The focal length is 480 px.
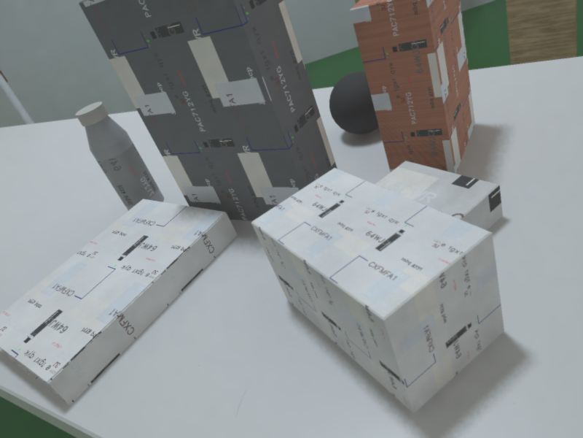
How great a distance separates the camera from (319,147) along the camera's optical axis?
0.418 meters

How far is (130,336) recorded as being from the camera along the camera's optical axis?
0.375 meters

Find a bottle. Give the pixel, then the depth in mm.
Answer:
[118, 157], 514 mm

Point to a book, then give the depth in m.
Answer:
[109,293], 0.392 m

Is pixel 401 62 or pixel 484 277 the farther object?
pixel 401 62

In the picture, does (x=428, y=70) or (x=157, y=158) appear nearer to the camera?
(x=428, y=70)

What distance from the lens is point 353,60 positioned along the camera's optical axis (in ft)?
9.187

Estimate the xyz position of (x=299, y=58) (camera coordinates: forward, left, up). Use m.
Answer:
(0.387, -0.007, 0.130)

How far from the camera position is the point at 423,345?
9.32 inches

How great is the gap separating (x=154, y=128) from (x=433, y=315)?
0.318m

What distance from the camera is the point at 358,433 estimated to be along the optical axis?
0.837ft

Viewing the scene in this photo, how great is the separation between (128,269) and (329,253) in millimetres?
222

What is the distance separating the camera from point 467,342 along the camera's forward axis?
258mm

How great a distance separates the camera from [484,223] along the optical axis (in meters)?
0.341

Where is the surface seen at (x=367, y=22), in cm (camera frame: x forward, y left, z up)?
(36.3, -5.8, 14.9)

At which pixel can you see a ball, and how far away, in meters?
(353, 104), 0.492 meters

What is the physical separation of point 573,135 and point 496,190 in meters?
0.126

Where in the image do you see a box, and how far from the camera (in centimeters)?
[386, 280], 23.2 centimeters

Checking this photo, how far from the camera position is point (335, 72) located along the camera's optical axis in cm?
274.1

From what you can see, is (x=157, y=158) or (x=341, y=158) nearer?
(x=341, y=158)

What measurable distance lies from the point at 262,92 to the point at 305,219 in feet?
0.378
